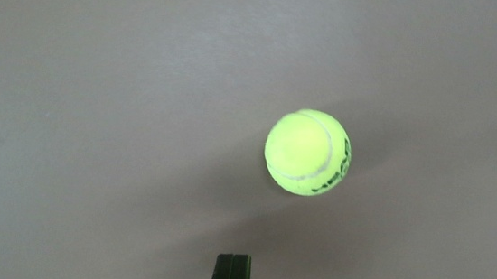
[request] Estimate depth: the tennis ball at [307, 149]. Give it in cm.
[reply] 25.8
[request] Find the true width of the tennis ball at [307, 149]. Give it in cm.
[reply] 6.5
